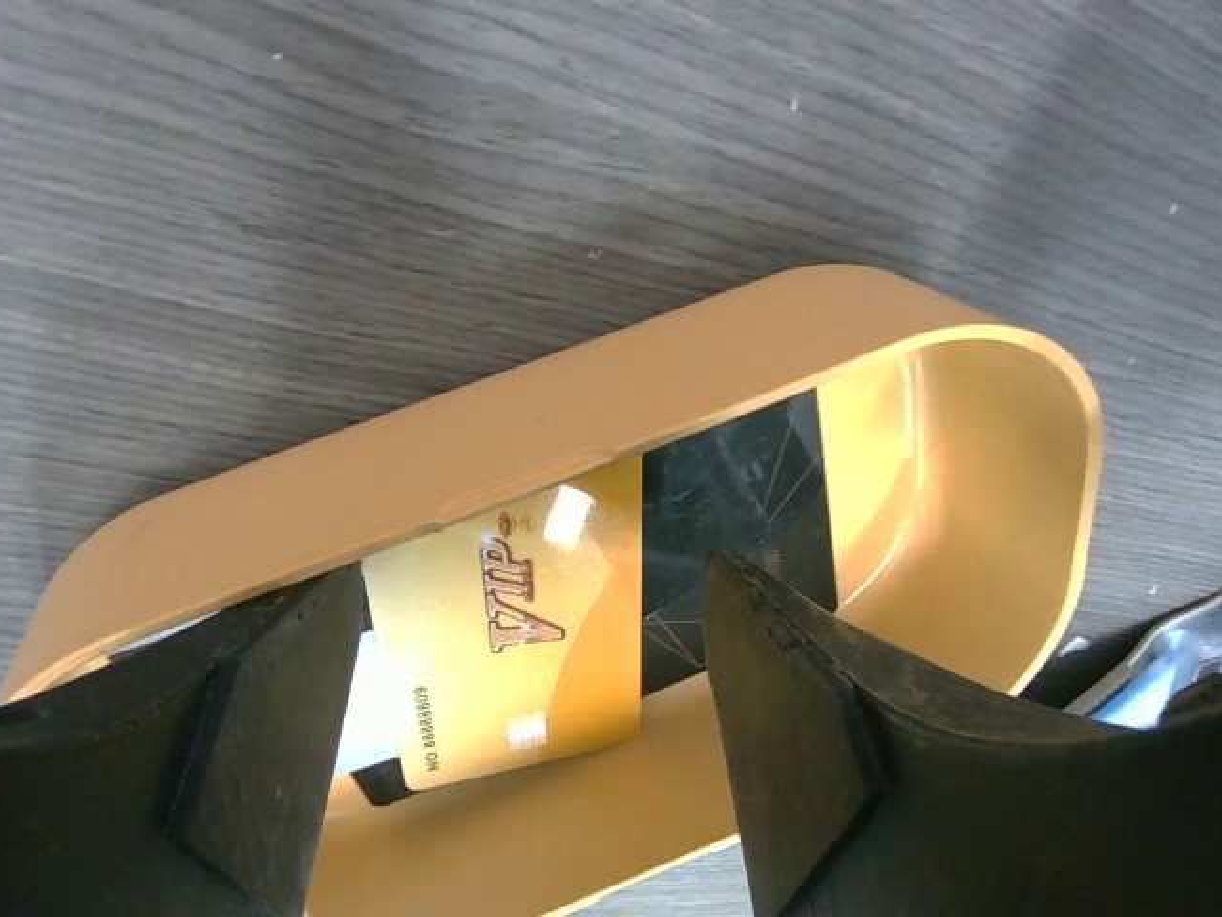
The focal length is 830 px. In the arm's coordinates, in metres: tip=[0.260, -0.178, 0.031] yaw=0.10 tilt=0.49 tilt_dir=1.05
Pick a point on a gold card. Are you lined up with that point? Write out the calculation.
Gold card: at (505, 597)
Spot straight below the gripper: (516, 540)
Error right in the image ≈ -0.002 m
Error up in the image ≈ -0.014 m
Image right, in the arm's axes = (cos(yaw), sin(yaw)) = (cos(0.10), sin(0.10)) = (0.995, 0.100)
Image up, in the arm's axes = (-sin(yaw), cos(yaw)) = (-0.100, 0.995)
Move = error right × image right + error up × image up = -0.002 × (0.995, 0.100) + (-0.014) × (-0.100, 0.995) = (-0.001, -0.014) m
Goal = tip + move = (0.260, -0.178) + (-0.001, -0.014) = (0.259, -0.192) m
Distance to move = √((-0.001)² + (-0.014)²) = 0.014 m
Lined up (within 0.02 m)? 0.014 < 0.02, so yes
